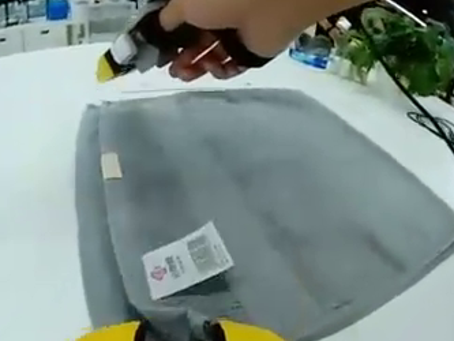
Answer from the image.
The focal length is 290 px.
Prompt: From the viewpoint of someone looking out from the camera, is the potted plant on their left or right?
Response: right

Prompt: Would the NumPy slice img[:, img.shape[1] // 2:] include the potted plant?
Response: yes

